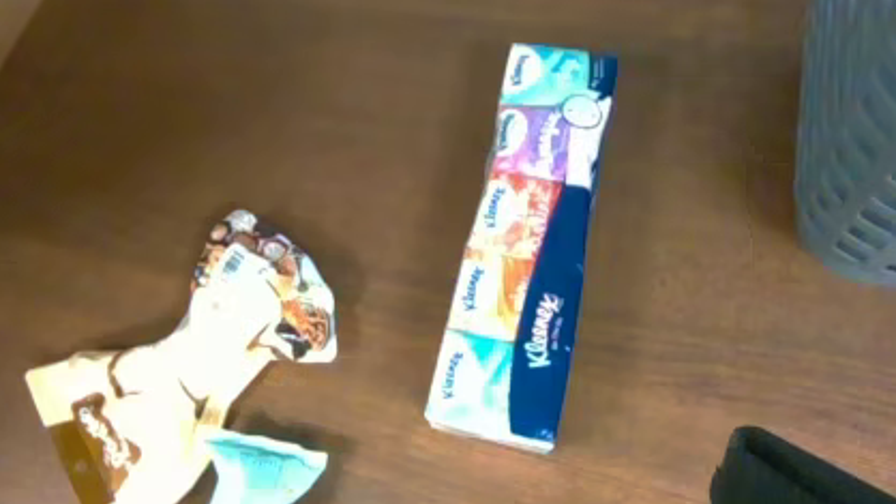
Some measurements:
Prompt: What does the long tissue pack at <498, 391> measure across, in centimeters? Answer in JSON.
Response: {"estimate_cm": 7.0}

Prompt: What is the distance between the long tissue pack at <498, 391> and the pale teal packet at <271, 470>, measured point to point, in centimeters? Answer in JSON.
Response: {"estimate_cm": 15.0}

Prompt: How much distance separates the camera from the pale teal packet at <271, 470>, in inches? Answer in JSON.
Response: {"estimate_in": 16.9}

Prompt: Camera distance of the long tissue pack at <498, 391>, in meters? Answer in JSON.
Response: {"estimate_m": 0.393}

